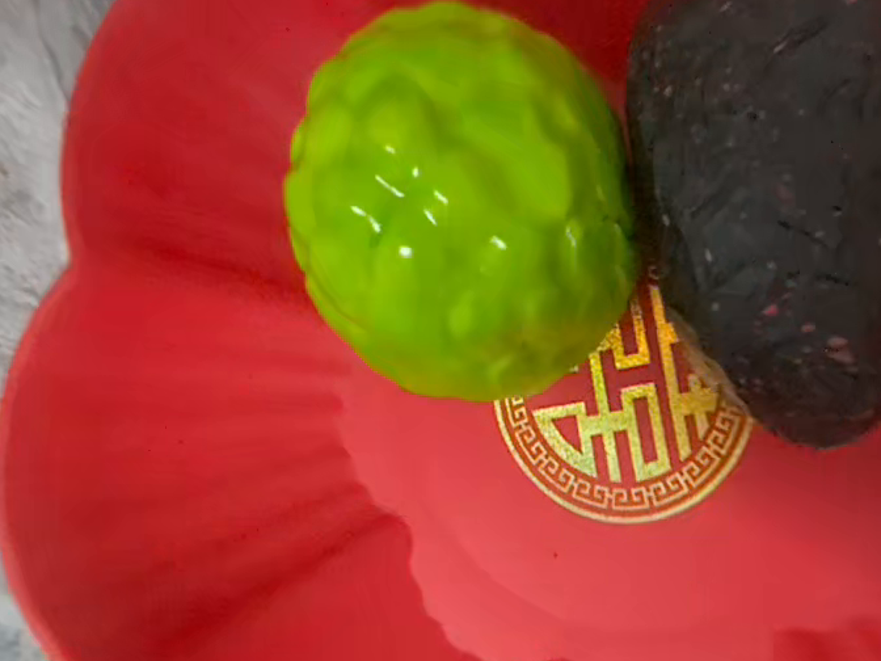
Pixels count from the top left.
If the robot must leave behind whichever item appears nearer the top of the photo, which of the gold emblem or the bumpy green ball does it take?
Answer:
the gold emblem
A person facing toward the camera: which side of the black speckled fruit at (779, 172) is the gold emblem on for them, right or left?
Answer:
right
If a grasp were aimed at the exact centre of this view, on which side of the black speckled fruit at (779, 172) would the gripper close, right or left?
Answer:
left
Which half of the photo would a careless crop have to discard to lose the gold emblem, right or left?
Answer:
right
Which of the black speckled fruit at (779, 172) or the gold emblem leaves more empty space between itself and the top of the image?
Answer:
the gold emblem
